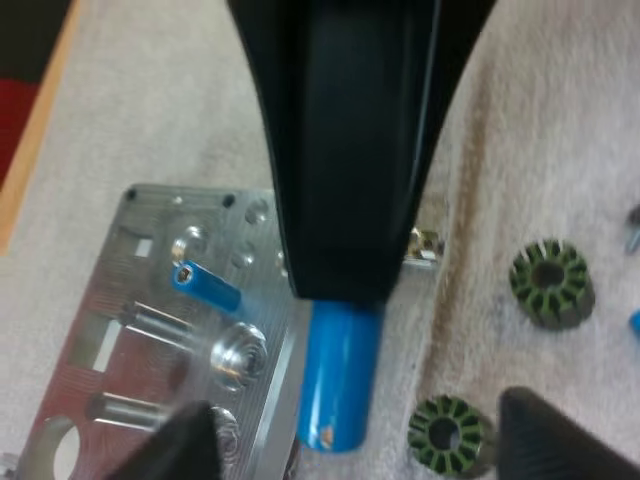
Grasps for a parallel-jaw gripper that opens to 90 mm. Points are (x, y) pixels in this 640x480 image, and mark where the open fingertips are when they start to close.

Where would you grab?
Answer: [[199, 320], [231, 262]]

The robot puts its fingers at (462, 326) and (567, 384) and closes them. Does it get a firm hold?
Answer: No

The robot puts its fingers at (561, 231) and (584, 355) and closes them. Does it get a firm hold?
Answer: Yes

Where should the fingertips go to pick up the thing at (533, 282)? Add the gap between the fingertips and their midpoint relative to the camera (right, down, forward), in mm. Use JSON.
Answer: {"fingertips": [[502, 312], [611, 272]], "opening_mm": 62, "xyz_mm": [124, 24, 342]}

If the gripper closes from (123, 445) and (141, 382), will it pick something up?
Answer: Yes

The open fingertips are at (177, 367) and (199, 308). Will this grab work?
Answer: No

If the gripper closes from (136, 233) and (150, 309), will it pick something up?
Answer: No

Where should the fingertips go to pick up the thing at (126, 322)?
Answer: [[148, 355], [173, 299]]

